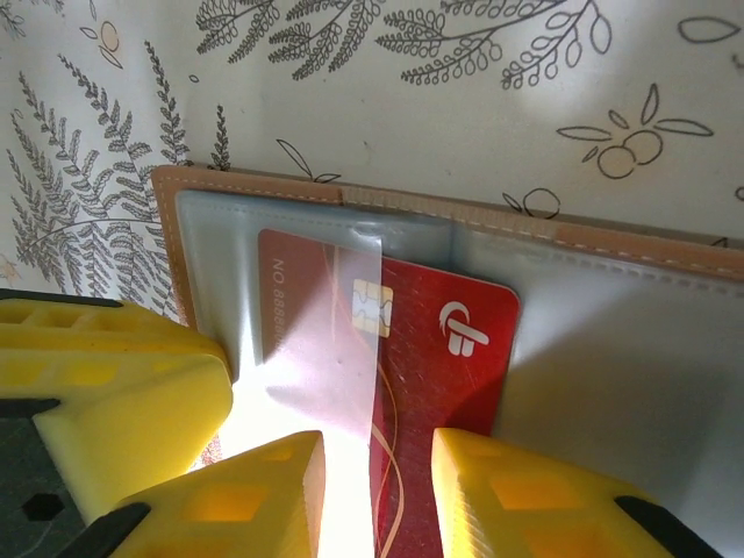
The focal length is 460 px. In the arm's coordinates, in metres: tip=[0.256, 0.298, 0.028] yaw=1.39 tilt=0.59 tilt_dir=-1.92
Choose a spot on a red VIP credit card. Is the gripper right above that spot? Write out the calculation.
Red VIP credit card: at (443, 326)
Spot straight below the gripper: (393, 437)
Offset right in the picture: about 0.011 m
Offset up in the picture: about 0.028 m
Picture right, in the arm's axes = (cos(yaw), sin(yaw)) = (cos(1.39), sin(1.39)) = (0.180, 0.984)
Picture up, in the arm's axes = (-sin(yaw), cos(yaw)) = (-0.984, 0.180)
Move = offset right * picture right + offset up * picture up = 0.011 * (0.180, 0.984) + 0.028 * (-0.984, 0.180) = (-0.026, 0.016) m
Target = tip + move = (0.256, 0.298) + (-0.026, 0.016) = (0.230, 0.314) m
Length of the move = sqrt((-0.026)^2 + 0.016^2) = 0.031 m
Lined up (within 0.02 m)? 0.031 >= 0.02, so no
